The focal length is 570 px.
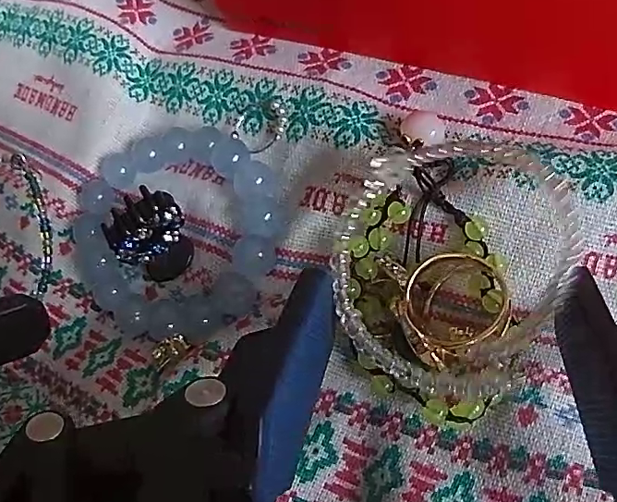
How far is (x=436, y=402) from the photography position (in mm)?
129

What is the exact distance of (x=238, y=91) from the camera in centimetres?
17.8

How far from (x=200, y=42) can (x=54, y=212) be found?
8.0 centimetres

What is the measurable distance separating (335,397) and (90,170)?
110 millimetres

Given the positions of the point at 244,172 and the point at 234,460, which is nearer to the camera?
the point at 234,460

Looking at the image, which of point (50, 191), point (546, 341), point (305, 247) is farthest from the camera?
point (50, 191)

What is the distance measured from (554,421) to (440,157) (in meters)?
0.07

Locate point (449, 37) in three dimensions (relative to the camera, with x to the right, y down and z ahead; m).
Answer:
(0.038, -0.059, 0.147)

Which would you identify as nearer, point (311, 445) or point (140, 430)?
point (140, 430)

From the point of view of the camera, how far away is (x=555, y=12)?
11.8cm

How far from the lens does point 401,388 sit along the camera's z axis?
0.435 feet

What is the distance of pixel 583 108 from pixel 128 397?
151mm

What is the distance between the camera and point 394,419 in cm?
13.2

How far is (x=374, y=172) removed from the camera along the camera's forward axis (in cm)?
14.4

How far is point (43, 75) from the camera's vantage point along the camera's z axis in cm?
19.9

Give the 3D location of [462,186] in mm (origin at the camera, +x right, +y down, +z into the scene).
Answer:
(39, -16, 138)

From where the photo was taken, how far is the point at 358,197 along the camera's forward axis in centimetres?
14.5

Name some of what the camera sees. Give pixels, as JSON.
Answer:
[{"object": "clear bead bracelet", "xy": [541, 188]}, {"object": "pale blue bead bracelet", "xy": [133, 161]}]
